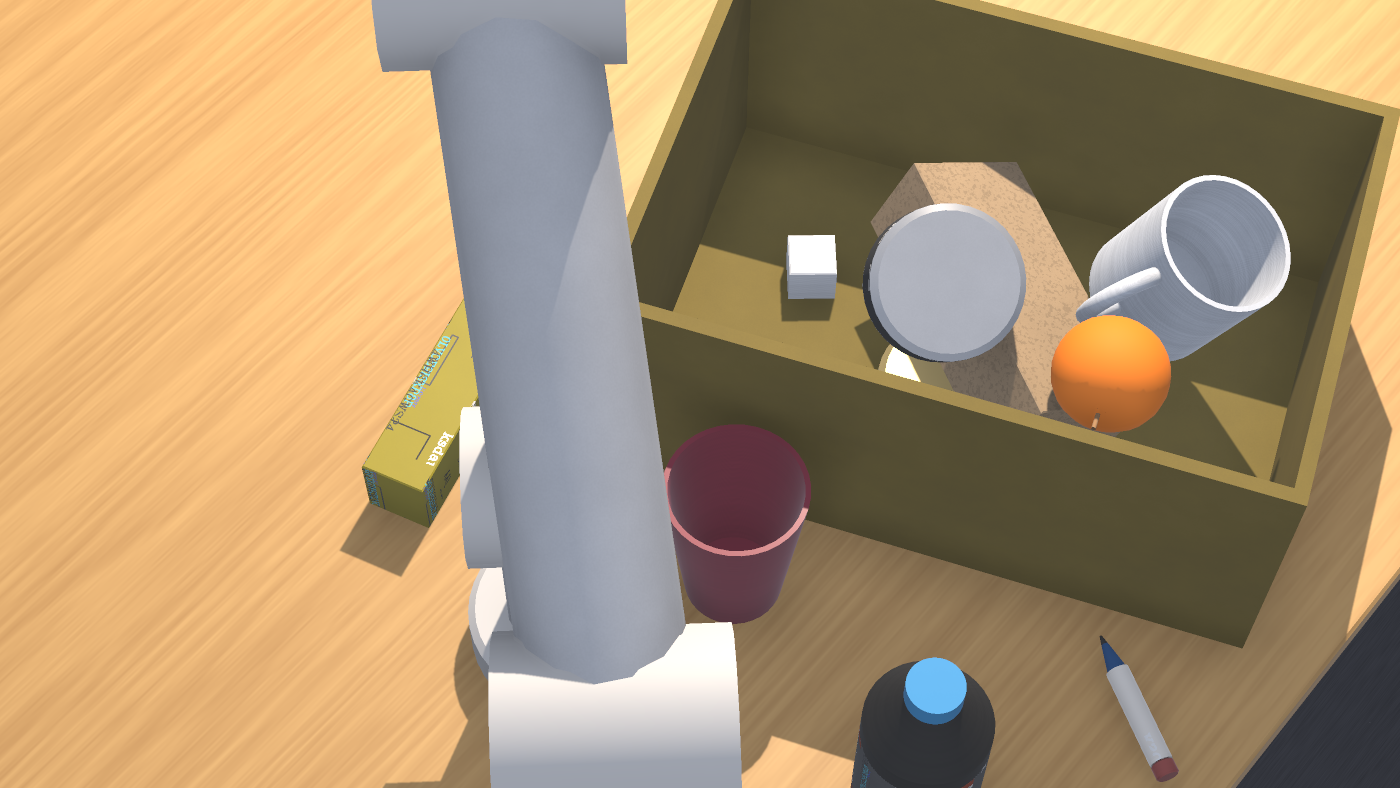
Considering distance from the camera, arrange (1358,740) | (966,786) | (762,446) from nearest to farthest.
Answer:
(966,786)
(762,446)
(1358,740)

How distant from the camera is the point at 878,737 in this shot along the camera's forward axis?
4.157ft

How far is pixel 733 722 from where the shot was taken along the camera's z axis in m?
0.881

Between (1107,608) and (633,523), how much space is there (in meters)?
0.596

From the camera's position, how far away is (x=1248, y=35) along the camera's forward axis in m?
1.633

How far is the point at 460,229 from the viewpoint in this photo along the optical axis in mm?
897

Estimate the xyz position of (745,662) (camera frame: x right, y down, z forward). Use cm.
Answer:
(2.5, 14.9, 140.8)

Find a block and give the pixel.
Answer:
(811, 266)

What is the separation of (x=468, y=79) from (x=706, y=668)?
22.2 centimetres

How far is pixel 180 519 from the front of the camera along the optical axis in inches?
57.12

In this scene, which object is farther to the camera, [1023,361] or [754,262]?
[754,262]

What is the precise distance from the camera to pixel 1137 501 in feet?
4.318

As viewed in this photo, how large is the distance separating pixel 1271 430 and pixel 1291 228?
0.122 meters

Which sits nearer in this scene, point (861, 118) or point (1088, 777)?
point (1088, 777)

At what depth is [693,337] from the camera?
4.338 feet

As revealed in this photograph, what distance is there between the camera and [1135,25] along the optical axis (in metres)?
1.636

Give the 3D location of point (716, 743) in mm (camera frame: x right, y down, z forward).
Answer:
(6, 121, 880)

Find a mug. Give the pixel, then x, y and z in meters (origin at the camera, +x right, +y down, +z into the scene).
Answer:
(1206, 251), at (0.289, -0.081, 1.445)

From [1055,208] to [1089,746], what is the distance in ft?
1.156
